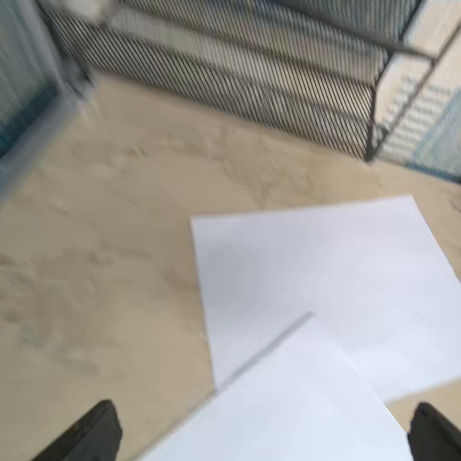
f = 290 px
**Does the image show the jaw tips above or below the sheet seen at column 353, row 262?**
Below.

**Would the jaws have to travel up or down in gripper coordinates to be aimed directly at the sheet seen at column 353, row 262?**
down

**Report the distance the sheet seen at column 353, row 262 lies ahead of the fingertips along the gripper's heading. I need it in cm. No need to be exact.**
23

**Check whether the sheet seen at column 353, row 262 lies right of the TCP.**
Yes.

